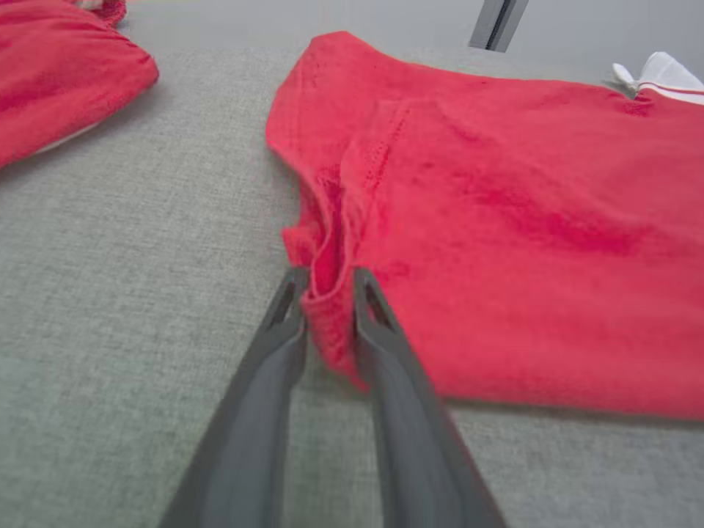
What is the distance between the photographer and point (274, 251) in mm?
138

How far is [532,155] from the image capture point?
0.183 meters

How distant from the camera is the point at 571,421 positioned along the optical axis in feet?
0.387

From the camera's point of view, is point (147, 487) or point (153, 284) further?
point (153, 284)

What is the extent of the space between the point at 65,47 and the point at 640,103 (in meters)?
0.346

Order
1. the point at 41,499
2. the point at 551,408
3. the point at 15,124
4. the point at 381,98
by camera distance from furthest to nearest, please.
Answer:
the point at 381,98, the point at 15,124, the point at 551,408, the point at 41,499

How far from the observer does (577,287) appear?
0.143 metres

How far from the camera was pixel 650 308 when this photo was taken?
14.0 cm

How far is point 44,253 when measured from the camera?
5.01 inches

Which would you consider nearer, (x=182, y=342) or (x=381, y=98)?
(x=182, y=342)

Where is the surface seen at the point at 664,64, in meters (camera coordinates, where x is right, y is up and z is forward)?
(0.247, 0.158, 0.273)

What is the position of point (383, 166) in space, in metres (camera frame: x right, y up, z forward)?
(0.014, 0.045, 0.164)

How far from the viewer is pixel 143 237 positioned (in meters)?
0.135

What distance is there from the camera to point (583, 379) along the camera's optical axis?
0.392ft

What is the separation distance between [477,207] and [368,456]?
111 mm

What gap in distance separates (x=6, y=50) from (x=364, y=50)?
0.183 m

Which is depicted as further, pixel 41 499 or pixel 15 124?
pixel 15 124

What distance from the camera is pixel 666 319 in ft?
0.451

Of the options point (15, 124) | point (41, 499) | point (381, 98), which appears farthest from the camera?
point (381, 98)

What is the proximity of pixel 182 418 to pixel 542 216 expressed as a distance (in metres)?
0.160

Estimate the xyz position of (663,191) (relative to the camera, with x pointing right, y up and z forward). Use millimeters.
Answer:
(162, 38, 185)

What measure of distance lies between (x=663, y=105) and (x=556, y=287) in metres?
0.213
